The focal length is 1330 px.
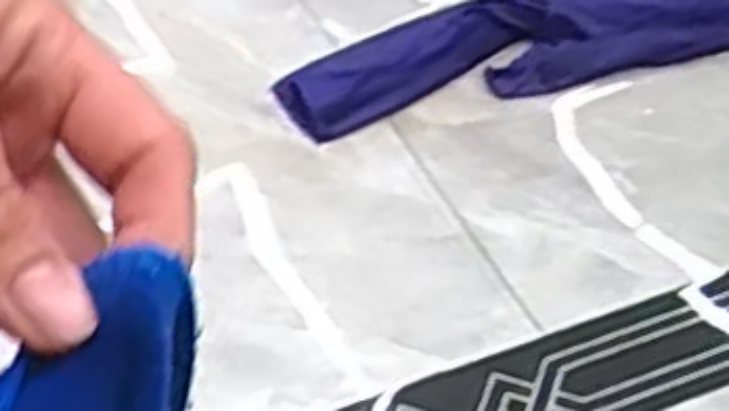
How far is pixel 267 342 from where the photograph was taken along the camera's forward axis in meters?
1.06

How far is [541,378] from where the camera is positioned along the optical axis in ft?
3.44

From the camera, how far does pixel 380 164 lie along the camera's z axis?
3.962 ft

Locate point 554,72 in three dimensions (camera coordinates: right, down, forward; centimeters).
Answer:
(17.4, -12.3, 126.7)

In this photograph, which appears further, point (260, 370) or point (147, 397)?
point (260, 370)

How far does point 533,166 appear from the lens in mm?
1194

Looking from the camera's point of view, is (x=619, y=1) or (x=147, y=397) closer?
(x=147, y=397)

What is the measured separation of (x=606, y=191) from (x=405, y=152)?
18.1 cm

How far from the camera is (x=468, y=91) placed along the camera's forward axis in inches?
49.69

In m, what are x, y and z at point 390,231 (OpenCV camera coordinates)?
(0.022, 0.023, 1.153)

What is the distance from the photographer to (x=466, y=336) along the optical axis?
1.07 meters

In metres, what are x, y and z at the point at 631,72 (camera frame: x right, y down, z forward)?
(0.246, -0.123, 1.278)

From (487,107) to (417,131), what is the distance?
0.229ft

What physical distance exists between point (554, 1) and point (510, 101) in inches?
4.58

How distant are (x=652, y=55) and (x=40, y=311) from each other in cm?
114.2

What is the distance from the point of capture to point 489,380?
104.3cm

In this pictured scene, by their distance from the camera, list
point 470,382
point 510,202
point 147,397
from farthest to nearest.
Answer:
point 510,202
point 470,382
point 147,397

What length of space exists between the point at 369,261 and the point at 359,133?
5.78 inches

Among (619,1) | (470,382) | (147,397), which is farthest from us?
(619,1)

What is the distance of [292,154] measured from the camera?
119.7 cm

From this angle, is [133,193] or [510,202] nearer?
[133,193]

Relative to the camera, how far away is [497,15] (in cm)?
126.2

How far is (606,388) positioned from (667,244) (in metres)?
0.16
